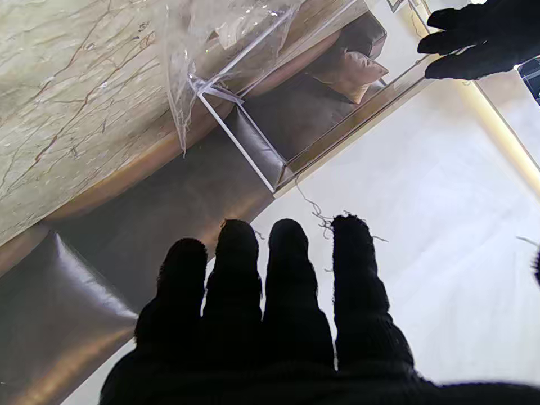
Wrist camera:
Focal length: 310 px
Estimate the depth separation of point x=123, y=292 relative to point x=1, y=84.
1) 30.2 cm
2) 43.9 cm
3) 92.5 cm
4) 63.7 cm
1
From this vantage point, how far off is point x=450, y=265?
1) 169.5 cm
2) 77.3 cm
2
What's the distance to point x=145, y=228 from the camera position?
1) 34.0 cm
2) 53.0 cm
2
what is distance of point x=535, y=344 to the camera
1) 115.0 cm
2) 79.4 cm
2
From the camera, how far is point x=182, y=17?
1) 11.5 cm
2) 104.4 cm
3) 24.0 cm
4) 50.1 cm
3
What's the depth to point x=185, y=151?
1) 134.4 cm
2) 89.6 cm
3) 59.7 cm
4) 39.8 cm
3
